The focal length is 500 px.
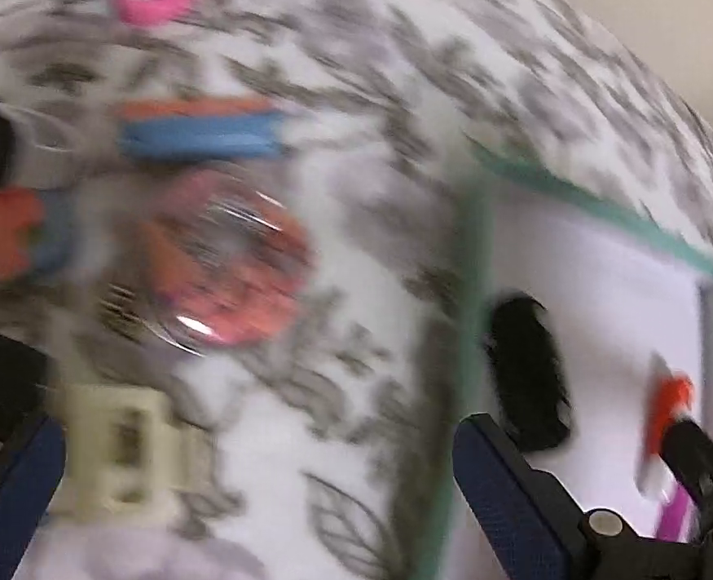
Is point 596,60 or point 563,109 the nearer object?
point 563,109

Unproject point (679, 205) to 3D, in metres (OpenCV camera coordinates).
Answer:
(0.261, -0.063, 0.335)

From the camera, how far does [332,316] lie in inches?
8.56

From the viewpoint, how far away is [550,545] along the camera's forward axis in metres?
0.074

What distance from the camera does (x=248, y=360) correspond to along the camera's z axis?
0.200m

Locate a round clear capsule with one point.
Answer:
(226, 267)

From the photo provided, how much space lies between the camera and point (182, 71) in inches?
8.93

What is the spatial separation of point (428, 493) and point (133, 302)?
0.149 m

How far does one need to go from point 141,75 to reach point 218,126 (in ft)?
0.235

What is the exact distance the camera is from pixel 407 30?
0.932 feet

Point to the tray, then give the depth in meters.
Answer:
(470,291), 0.223 meters

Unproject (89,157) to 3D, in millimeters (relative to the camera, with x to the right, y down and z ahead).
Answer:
(-120, -62, 200)

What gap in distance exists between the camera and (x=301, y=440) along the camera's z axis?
0.198m

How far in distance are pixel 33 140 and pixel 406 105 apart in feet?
0.629

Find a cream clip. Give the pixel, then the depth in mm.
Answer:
(120, 454), 154 mm

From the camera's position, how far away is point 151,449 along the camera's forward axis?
15.7 centimetres

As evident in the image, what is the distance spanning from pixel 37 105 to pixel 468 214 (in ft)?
0.730

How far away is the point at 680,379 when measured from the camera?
0.838ft

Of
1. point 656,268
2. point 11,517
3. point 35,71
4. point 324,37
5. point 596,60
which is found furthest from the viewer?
point 596,60

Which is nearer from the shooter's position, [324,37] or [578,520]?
[578,520]
